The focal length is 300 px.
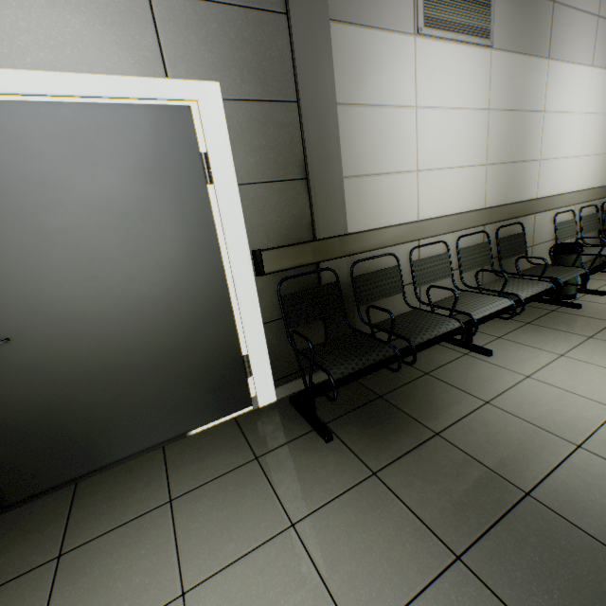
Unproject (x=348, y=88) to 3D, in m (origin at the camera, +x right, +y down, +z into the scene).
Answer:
(0.34, -1.57, 2.22)

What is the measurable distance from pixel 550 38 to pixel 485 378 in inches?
145

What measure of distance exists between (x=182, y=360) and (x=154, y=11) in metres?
1.97

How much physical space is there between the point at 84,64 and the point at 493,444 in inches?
117

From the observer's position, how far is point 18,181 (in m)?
1.47

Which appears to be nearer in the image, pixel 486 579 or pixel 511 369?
pixel 486 579

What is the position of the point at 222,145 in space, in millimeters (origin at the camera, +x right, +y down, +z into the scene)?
(-493, -972, 1867)

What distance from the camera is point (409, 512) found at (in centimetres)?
142

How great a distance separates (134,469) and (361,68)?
3.17 meters

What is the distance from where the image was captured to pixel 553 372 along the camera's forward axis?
7.52 ft

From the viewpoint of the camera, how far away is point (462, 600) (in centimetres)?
109

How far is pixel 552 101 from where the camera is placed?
11.3ft

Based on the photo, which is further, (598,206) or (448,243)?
(598,206)

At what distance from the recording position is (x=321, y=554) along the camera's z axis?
4.26ft

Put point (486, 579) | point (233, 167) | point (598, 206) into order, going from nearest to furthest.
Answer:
1. point (486, 579)
2. point (233, 167)
3. point (598, 206)

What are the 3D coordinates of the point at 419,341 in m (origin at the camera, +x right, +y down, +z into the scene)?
(0.81, 0.27, 2.11)

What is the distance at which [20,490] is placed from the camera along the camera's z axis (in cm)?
173

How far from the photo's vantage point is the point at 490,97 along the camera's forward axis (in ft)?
9.66

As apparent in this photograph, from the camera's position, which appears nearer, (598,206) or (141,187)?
(141,187)

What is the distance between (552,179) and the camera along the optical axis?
3744 mm

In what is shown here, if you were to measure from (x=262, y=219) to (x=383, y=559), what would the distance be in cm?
195

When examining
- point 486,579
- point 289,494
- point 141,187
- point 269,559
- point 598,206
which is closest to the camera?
point 486,579

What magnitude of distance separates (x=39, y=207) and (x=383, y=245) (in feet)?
7.53
